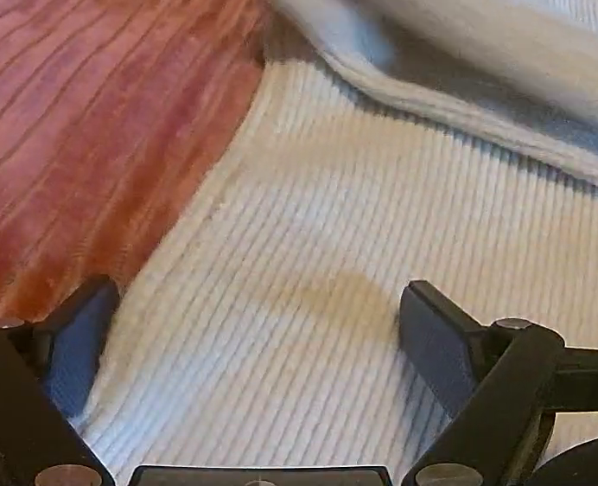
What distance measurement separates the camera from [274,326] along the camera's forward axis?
15.1 centimetres

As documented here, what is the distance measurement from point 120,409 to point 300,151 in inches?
3.67

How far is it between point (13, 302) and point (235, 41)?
131mm

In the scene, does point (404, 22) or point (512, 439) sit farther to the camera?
point (404, 22)

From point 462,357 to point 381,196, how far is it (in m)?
0.077

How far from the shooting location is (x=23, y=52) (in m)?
0.208

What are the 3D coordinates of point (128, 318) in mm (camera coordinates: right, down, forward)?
(-38, 17, 140)

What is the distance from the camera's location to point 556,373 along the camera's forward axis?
9.5cm

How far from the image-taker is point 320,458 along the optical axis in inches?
5.34

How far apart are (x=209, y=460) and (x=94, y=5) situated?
18.4 cm

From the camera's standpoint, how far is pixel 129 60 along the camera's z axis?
214 millimetres

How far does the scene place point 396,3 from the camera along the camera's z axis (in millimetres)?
202

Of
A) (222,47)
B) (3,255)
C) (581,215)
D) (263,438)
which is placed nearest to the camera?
(263,438)

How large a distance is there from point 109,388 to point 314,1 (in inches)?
5.53

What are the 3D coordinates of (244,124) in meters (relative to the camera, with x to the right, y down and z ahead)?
(-0.016, -0.036, 0.191)

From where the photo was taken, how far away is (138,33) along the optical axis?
0.225 metres

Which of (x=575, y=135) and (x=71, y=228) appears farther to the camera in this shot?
(x=575, y=135)

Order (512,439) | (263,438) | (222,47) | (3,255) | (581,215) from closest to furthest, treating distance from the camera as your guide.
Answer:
(512,439)
(263,438)
(3,255)
(581,215)
(222,47)

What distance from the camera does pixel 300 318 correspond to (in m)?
0.154

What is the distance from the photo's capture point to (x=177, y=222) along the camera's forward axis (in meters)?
0.160

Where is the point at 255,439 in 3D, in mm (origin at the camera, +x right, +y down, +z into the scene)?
(-9, 43, 135)

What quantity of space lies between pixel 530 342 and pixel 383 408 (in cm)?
5.3
